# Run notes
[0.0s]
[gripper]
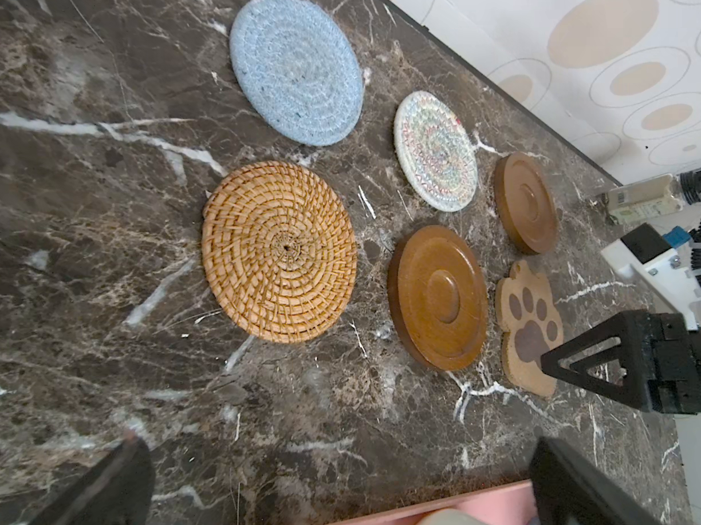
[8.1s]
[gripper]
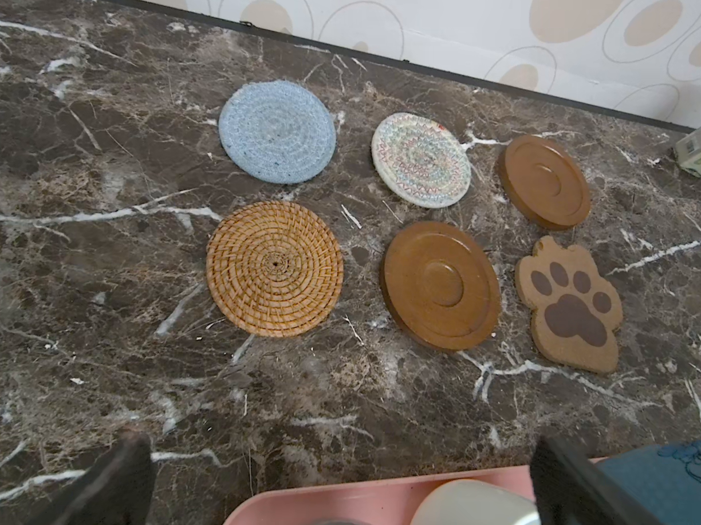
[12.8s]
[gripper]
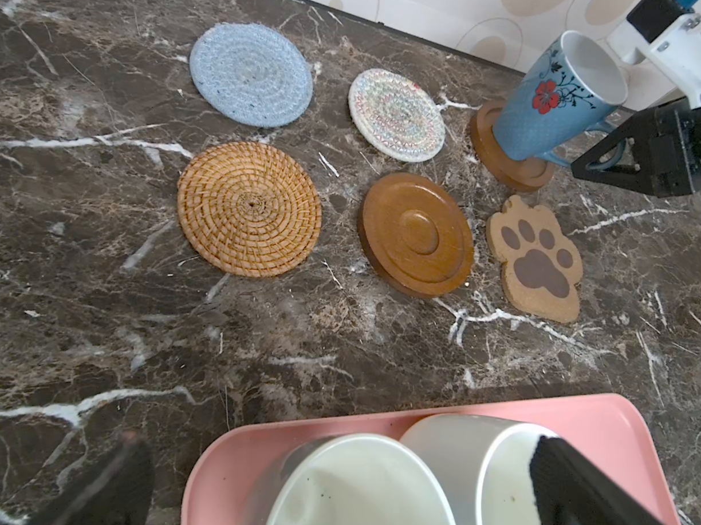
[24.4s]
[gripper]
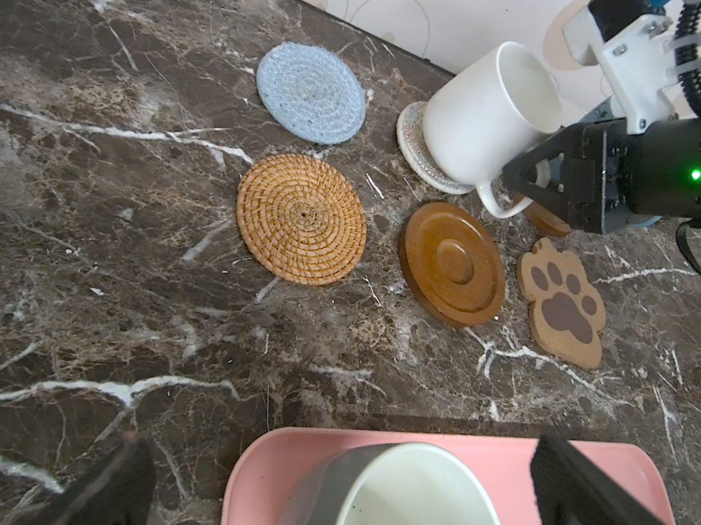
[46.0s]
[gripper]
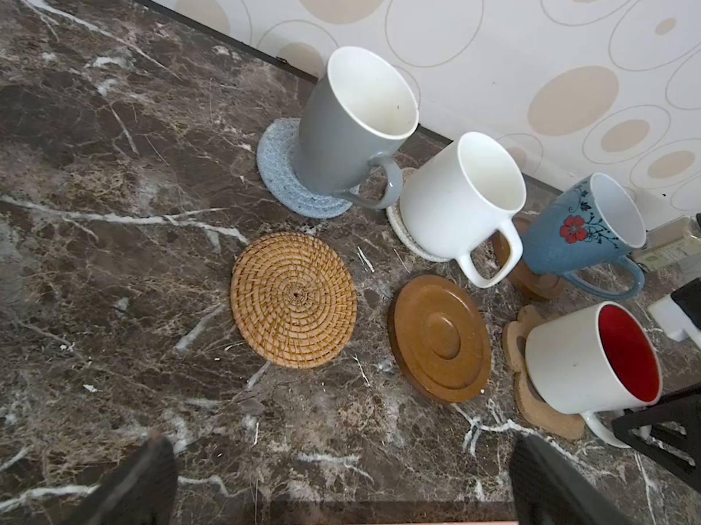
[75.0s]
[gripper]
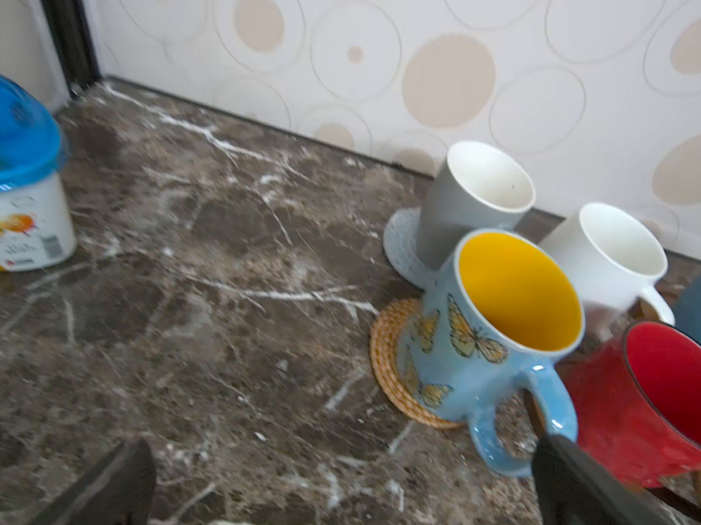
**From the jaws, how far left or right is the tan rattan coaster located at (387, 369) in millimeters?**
right 38

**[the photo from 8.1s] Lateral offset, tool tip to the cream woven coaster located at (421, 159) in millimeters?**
right 83

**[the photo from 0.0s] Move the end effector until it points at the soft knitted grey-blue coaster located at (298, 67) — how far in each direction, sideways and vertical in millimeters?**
left 28 / up 70

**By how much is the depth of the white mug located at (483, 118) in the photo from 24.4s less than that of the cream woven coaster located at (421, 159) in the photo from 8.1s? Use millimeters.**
75

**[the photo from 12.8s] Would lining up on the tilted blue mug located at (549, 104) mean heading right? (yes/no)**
yes

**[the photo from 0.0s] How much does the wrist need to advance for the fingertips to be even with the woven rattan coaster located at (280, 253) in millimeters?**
146

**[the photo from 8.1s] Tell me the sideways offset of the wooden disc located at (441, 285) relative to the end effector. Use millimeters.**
right 88

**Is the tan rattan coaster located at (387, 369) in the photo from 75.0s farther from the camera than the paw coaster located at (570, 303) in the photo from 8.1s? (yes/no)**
no

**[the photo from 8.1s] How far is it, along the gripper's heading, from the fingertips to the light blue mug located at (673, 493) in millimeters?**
57

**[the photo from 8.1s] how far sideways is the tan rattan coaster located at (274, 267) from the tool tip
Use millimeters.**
left 50

